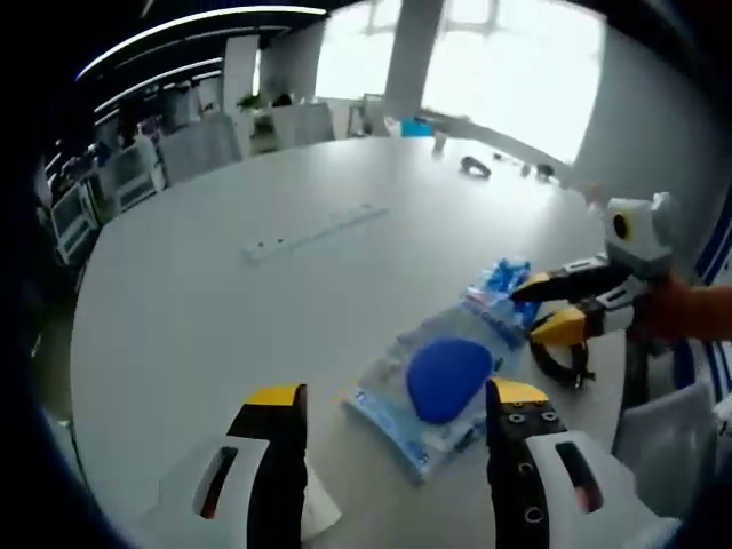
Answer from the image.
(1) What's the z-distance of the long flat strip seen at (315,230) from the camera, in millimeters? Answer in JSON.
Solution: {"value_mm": 403}
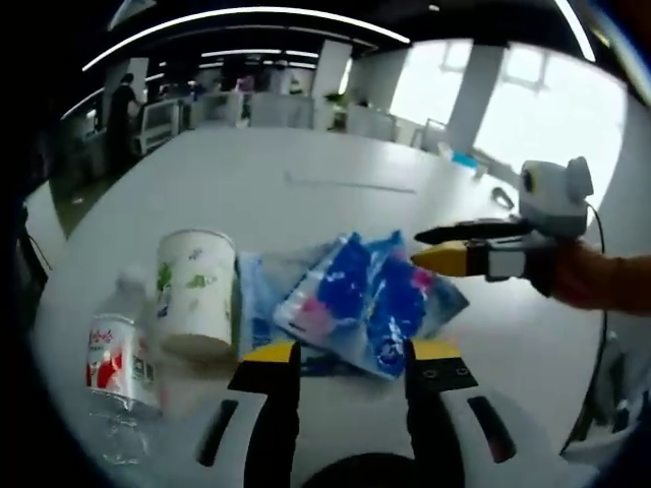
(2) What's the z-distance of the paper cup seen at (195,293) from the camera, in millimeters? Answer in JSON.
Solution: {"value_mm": 107}
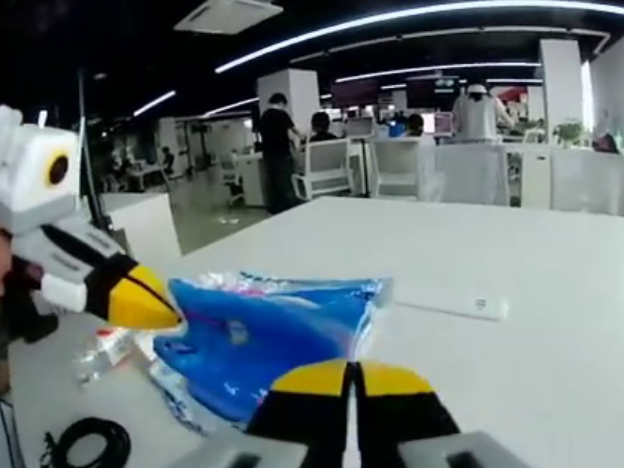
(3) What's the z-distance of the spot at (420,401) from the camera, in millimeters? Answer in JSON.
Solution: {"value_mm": 75}
